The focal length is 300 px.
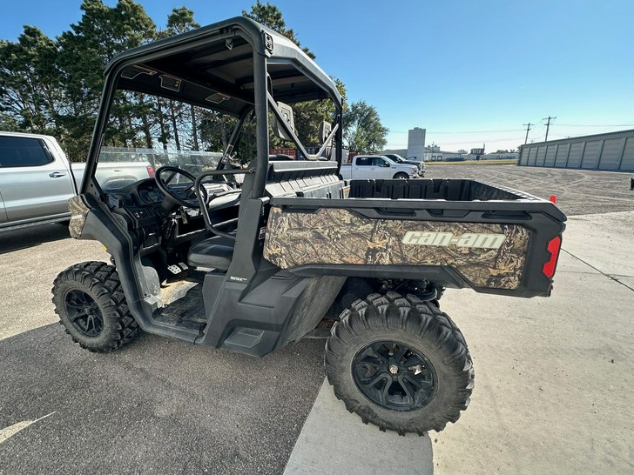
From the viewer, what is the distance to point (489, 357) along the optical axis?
2.50m

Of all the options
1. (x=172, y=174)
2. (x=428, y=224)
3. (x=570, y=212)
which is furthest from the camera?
(x=570, y=212)

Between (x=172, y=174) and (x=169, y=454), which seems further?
(x=172, y=174)

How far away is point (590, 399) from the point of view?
206 centimetres

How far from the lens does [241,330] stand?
2042 millimetres

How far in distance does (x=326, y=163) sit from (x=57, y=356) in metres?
2.93

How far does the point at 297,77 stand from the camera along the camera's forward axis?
103 inches

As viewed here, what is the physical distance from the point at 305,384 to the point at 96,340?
181 centimetres

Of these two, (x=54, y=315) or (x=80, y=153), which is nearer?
(x=54, y=315)

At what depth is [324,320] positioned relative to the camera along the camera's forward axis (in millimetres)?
2639

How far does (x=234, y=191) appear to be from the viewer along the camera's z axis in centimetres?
288

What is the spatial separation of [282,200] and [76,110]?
22811 mm

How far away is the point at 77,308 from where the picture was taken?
252 cm

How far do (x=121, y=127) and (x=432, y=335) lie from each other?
609cm

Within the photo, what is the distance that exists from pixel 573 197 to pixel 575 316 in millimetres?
12100

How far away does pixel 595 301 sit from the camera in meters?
3.41

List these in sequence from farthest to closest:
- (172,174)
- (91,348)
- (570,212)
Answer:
(570,212), (172,174), (91,348)

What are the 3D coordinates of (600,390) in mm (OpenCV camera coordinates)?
(2039, 1102, 2150)

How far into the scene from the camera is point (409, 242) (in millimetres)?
1541

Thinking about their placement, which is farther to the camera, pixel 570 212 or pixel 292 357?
pixel 570 212

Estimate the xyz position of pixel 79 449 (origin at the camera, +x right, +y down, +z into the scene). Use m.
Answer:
(-1.40, 1.25, 1.69)

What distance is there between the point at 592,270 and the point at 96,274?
609cm

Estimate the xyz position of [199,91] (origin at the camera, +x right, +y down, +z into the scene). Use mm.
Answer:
(-1085, -1347, 2738)
